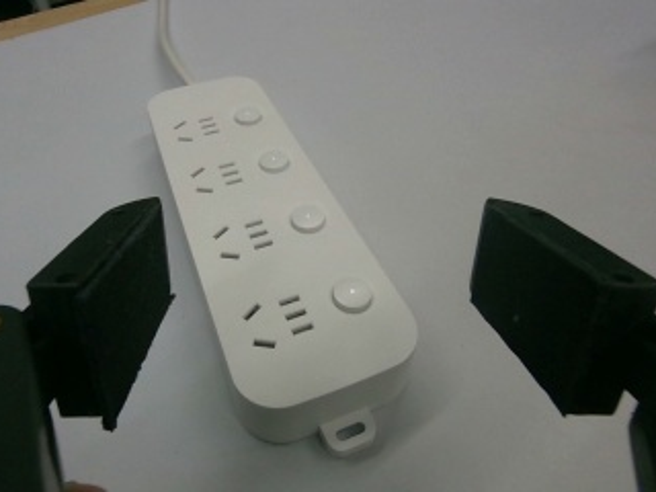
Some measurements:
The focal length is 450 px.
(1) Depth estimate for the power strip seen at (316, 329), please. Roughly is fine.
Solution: around 16 cm
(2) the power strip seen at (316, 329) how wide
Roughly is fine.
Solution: around 7 cm
